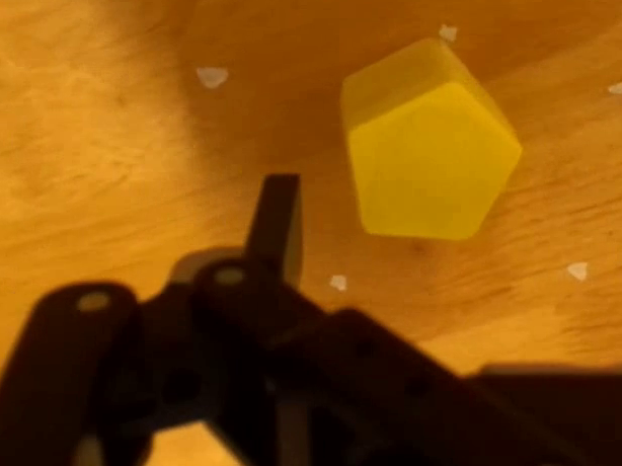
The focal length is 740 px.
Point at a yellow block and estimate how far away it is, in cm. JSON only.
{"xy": [434, 166], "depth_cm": 17.2}
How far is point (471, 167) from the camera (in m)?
0.172
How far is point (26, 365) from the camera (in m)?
0.093
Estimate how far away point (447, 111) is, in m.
0.166
